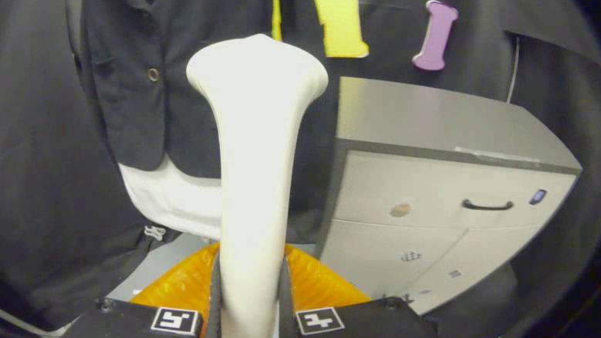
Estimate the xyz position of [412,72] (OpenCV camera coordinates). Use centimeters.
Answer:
(37.1, -33.2, 67.4)

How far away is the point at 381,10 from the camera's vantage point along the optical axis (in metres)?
0.550

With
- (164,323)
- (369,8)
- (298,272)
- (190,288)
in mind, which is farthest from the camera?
(369,8)

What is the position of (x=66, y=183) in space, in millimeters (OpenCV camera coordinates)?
(-692, 76, 499)

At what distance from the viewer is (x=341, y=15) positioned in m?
0.570

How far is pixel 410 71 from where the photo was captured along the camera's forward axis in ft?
2.211

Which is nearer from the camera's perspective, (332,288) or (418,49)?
(332,288)

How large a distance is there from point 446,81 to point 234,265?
869 millimetres

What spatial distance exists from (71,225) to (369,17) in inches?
46.60

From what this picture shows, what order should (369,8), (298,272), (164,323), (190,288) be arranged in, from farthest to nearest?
(369,8) > (298,272) > (190,288) > (164,323)

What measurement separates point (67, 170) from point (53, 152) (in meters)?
0.081

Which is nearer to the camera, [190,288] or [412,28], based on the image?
[190,288]

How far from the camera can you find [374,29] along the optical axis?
59.4 cm

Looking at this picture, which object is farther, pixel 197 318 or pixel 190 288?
pixel 190 288

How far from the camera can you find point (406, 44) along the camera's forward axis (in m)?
0.615

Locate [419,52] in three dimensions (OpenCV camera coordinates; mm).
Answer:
(394, -394, 627)

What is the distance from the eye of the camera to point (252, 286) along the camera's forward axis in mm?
103

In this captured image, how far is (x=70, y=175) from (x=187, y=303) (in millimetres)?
777

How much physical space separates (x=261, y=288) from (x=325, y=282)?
30 mm

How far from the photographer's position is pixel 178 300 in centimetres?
7.7

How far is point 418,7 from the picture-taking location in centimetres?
52.2

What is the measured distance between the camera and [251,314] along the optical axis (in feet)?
0.315

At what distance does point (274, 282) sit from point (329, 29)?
719 mm
